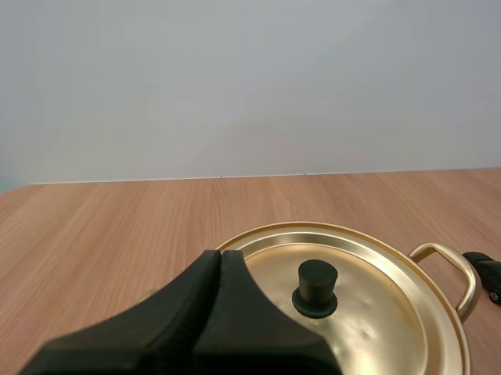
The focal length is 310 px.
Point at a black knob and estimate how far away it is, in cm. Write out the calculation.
Position in the image: (314, 298)
Edge pixels: (314, 259), (314, 318)
Size in the image = 318 − 259 = 59 px
Real size ≈ 3.3 cm
Distance from the camera = focal length × real size / size in the image = 310 × 3.3 / 59 = 17.3 cm
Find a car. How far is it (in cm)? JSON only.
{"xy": [488, 267], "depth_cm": 29.2}
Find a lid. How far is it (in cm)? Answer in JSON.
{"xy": [394, 323], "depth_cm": 18.1}
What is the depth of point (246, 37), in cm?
39.8
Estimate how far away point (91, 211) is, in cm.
41.8
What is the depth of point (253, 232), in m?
0.25
